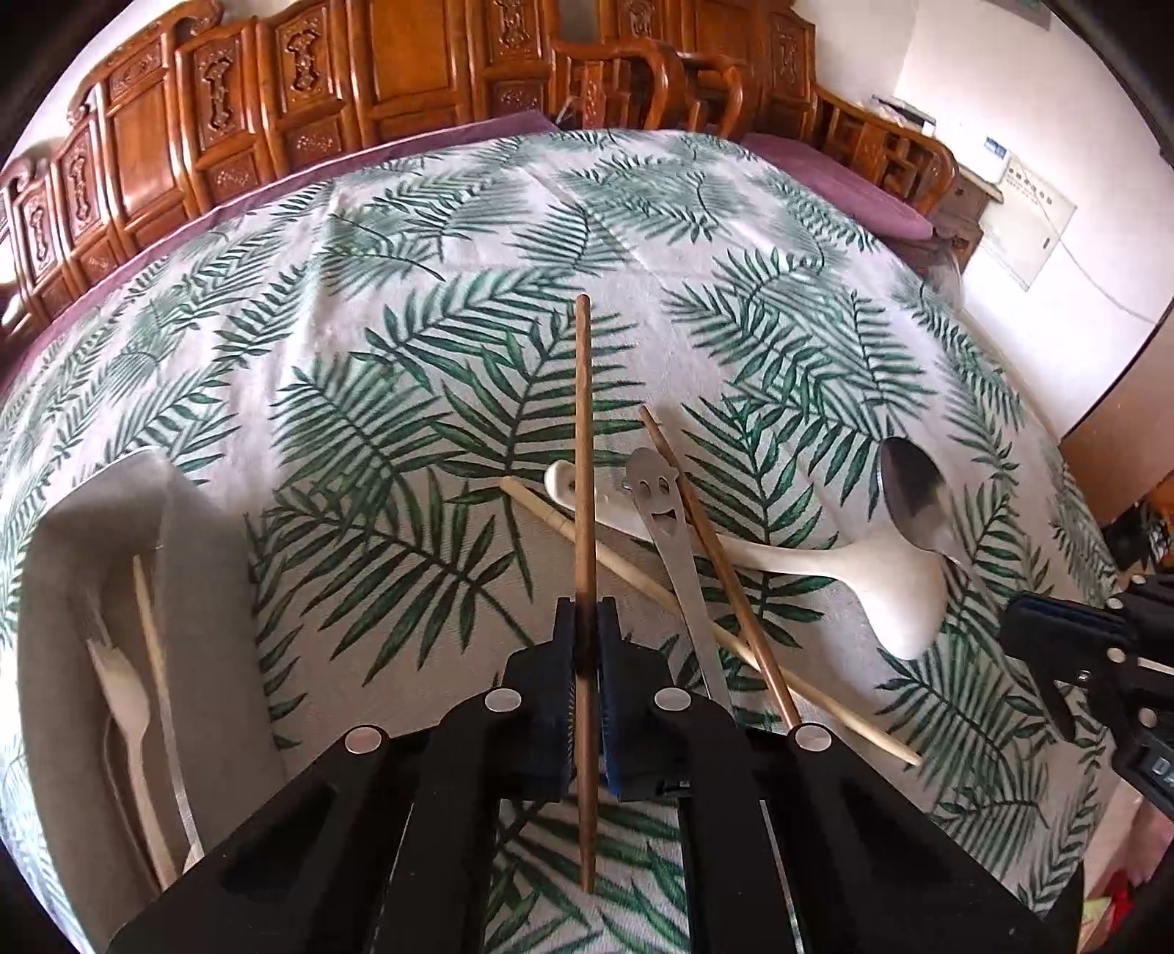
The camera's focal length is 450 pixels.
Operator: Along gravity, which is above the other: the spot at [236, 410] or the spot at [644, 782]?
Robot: the spot at [644, 782]
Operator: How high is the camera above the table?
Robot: 14.4cm
